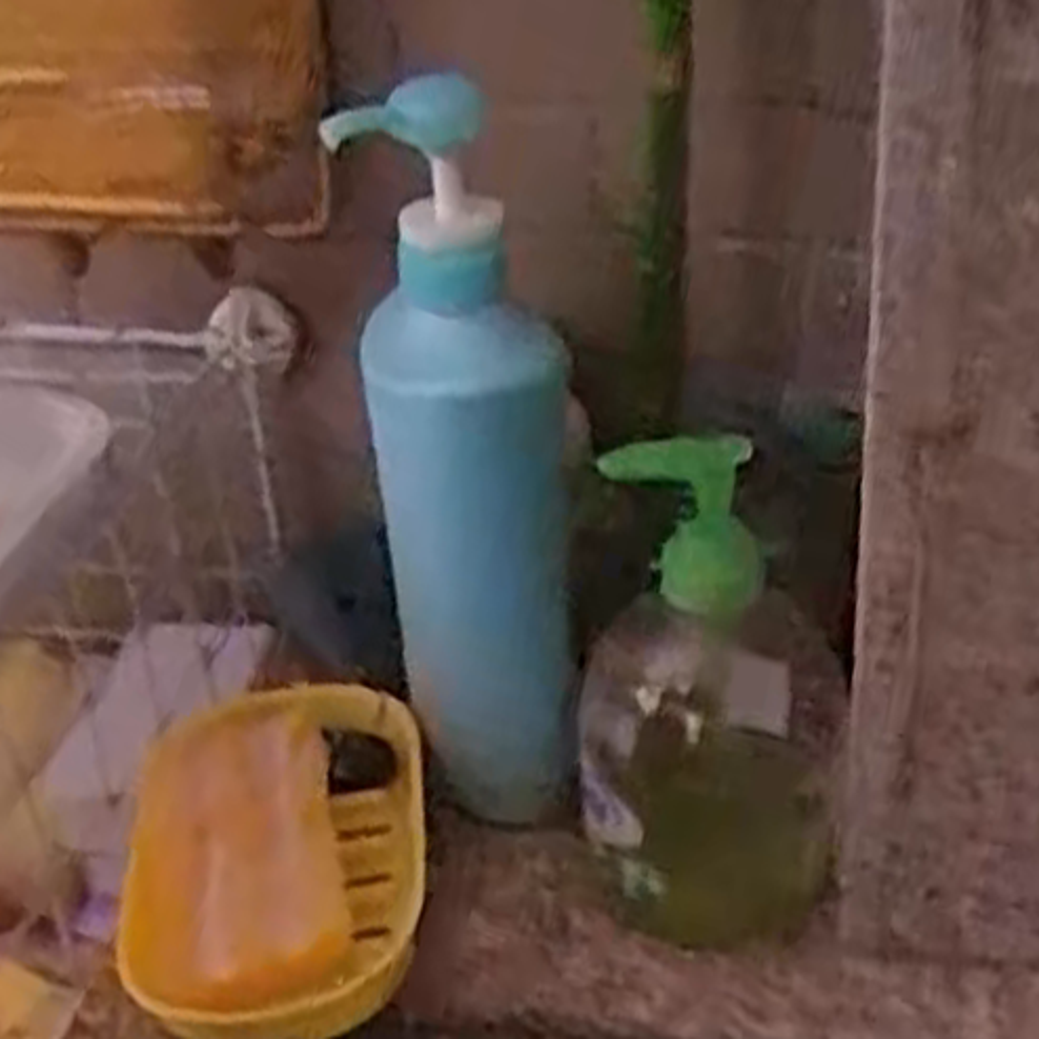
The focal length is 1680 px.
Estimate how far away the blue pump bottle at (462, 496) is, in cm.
54.8
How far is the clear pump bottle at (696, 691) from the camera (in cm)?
52.5
